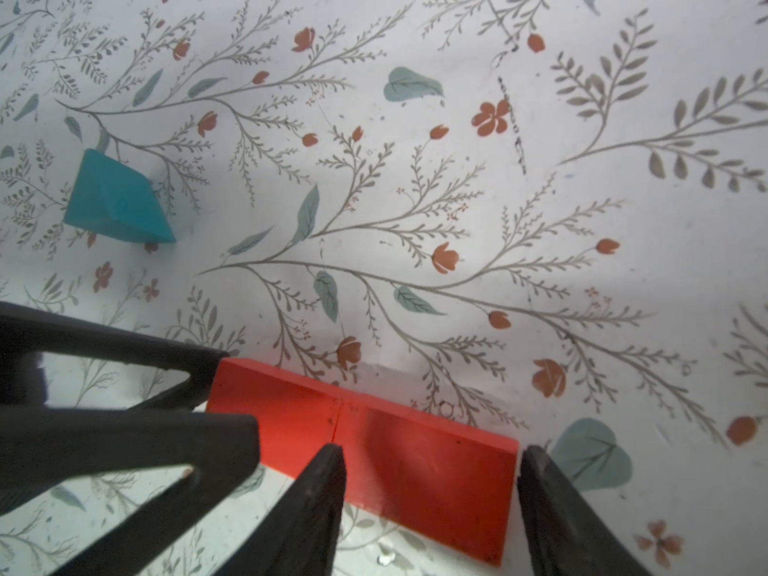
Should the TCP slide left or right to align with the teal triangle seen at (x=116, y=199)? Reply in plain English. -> To line up with the teal triangle seen at (x=116, y=199), the gripper must shift left.
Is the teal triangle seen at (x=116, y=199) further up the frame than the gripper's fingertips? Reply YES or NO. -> YES.
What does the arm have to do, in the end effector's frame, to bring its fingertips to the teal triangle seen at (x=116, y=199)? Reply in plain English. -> In the end effector's own frame, reaching the teal triangle seen at (x=116, y=199) takes a move of 16.4 centimeters to the left, 4.9 centimeters up and 10.3 centimeters forward.
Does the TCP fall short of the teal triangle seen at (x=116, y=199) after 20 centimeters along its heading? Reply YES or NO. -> NO.
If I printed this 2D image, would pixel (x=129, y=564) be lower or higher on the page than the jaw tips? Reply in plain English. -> In the 2D image, pixel (x=129, y=564) appears lower than the jaw tips.
